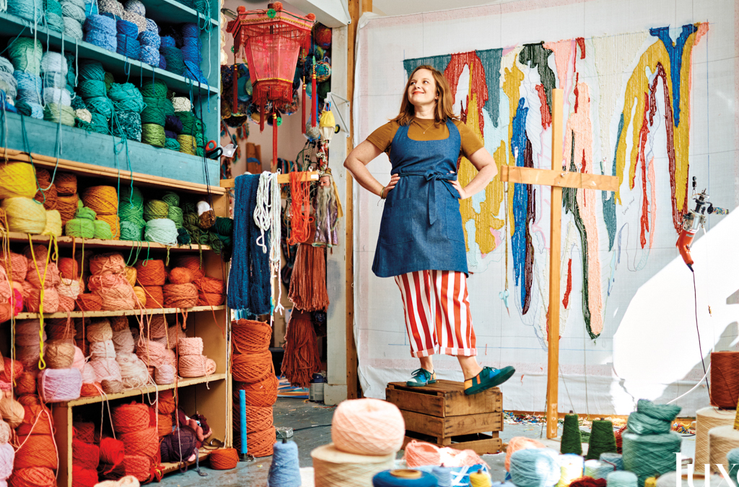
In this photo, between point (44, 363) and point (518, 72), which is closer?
point (44, 363)

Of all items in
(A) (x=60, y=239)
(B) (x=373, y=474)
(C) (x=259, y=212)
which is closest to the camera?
(B) (x=373, y=474)

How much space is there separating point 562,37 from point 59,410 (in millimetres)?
3526

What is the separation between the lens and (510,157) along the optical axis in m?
4.43

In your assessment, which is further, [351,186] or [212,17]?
[351,186]

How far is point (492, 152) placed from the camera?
176 inches

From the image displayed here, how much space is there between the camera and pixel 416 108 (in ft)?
11.1

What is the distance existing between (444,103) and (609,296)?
1.71 metres

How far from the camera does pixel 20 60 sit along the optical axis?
272 cm

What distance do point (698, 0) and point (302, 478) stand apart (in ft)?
11.7

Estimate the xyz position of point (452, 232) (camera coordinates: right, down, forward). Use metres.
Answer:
(0.39, -0.05, 3.24)

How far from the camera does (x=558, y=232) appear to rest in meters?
3.50

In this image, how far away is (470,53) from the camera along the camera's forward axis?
4.52 m

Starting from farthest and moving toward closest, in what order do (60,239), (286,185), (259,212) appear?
1. (286,185)
2. (259,212)
3. (60,239)

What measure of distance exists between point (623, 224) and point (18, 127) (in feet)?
10.8

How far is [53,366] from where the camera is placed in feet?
8.61

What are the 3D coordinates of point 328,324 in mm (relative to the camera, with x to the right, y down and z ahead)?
(-285, 565, 4806)

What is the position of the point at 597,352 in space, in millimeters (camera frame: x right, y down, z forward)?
(1373, 655, 4209)

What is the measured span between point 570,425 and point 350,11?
3277 mm

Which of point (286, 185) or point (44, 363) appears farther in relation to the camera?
point (286, 185)

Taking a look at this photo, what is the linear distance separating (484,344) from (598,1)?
2.24m

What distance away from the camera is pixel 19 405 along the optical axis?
2.50 meters

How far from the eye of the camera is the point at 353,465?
1592 millimetres
